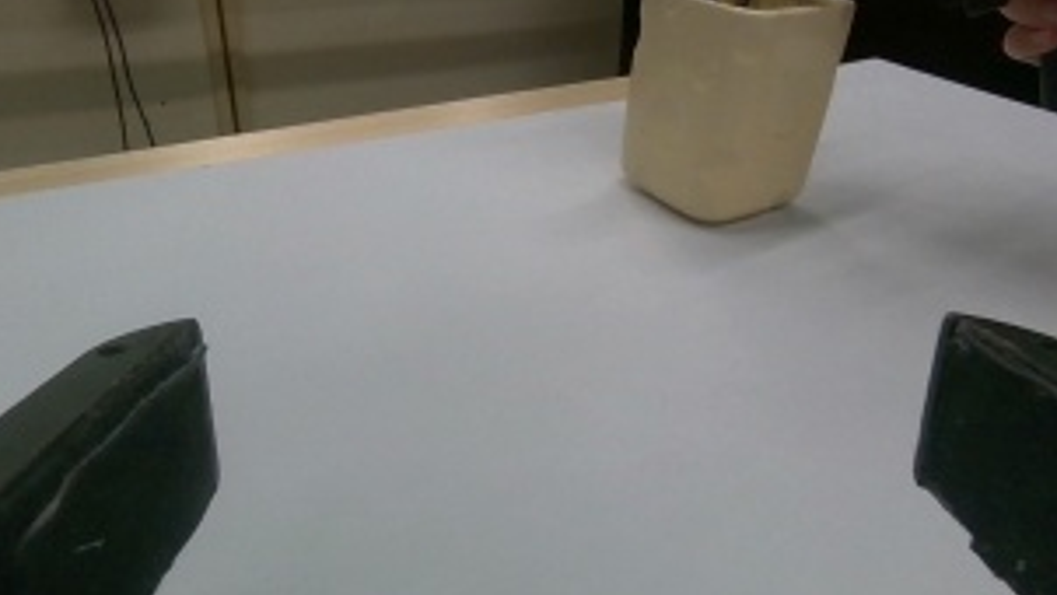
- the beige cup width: 9.7 centimetres.
